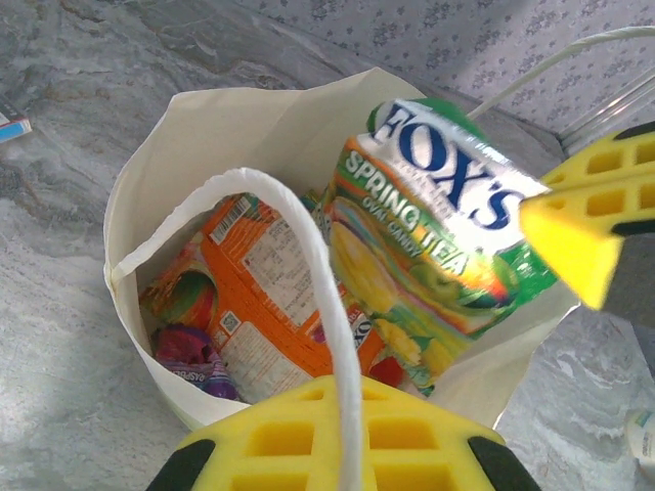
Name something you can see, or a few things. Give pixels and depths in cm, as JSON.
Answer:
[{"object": "orange packet", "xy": [256, 297], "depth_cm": 25.3}, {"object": "purple packet", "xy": [189, 353], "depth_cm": 25.1}]

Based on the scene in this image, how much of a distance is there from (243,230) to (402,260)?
131mm

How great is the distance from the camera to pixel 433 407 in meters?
0.07

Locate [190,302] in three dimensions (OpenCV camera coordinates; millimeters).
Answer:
(-95, 38, 270)

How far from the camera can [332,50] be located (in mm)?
640

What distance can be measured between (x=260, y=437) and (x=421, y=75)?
79.2 cm

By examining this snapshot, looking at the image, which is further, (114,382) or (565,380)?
(565,380)

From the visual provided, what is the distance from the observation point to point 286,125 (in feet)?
0.68

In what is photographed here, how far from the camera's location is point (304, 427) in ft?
0.23

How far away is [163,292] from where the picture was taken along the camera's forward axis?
28.4cm

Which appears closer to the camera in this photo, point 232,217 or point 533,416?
point 232,217

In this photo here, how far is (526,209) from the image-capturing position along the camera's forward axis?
135 mm

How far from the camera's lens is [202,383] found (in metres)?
0.24

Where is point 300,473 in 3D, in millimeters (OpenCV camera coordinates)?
(-5, 33, 57)

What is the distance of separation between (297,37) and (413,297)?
22.19 inches

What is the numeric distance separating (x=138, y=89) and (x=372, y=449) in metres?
0.49

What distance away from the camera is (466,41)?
0.70 m

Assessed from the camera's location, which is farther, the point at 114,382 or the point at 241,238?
the point at 114,382
